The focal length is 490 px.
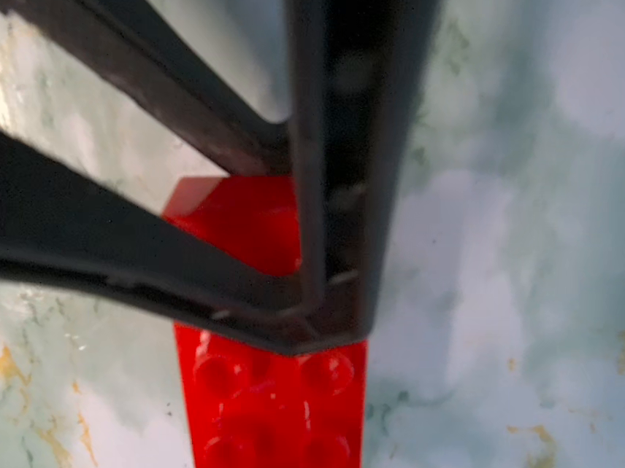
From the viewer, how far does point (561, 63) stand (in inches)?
4.16

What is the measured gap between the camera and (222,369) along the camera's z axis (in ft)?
0.259

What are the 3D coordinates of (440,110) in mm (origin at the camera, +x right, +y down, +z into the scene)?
(25, -23, 107)

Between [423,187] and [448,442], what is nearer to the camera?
[423,187]

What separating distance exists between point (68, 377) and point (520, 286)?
11.7 cm

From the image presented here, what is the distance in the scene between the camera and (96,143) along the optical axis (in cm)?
10.2

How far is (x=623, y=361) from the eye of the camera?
133 mm

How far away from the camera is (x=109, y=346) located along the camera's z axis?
0.393ft

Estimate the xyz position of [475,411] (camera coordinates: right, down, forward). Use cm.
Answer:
(4.3, 4.5, 13.5)

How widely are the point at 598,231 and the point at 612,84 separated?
1.18 inches

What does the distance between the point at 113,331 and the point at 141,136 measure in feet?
0.155

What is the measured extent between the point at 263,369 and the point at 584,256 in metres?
0.083

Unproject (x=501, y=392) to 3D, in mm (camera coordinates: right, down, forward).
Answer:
(49, 40, 134)

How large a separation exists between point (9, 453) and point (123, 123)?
10.0 centimetres

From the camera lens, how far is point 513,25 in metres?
0.102

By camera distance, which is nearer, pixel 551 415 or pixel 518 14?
pixel 518 14

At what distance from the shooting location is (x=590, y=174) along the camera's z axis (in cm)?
11.4

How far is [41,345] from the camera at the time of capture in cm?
11.8

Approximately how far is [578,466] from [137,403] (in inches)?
4.96

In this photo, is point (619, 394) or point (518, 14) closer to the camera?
point (518, 14)

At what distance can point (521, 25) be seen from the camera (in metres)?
0.102
